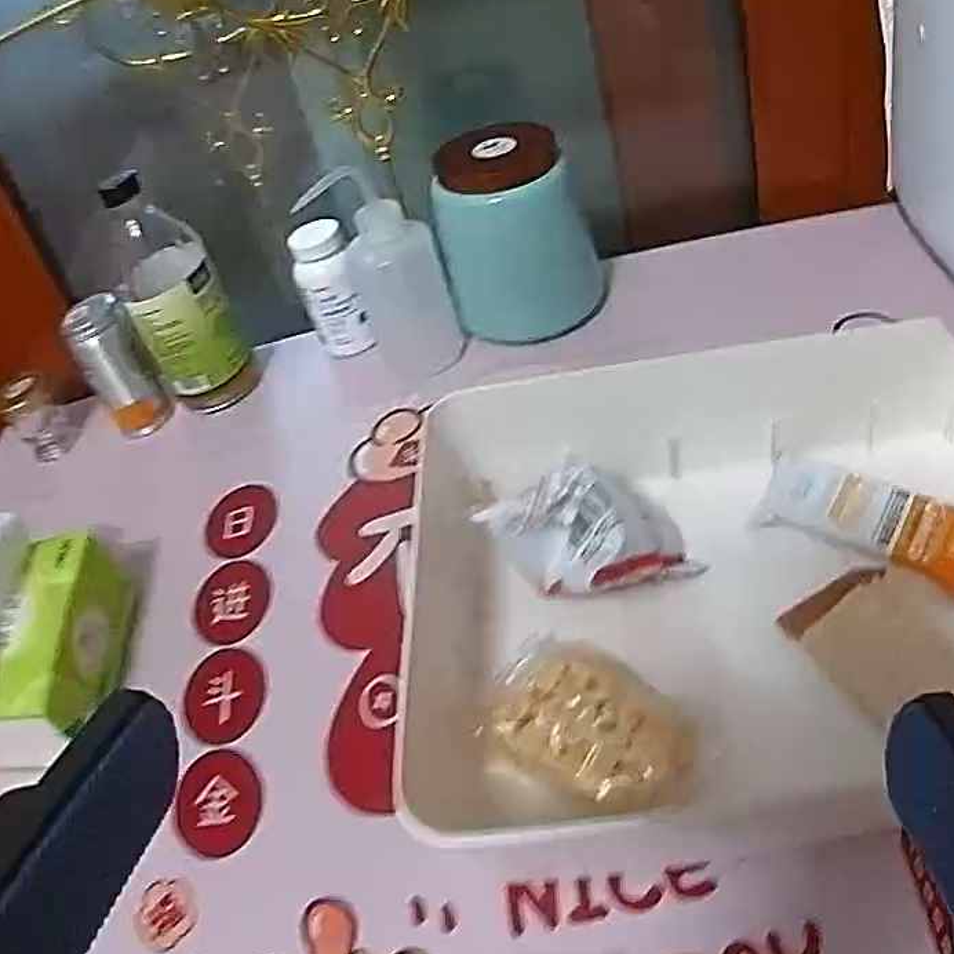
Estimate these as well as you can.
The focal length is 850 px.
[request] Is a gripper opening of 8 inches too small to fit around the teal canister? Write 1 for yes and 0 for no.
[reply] 0
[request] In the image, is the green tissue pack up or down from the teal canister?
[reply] Down
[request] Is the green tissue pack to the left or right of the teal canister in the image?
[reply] Left
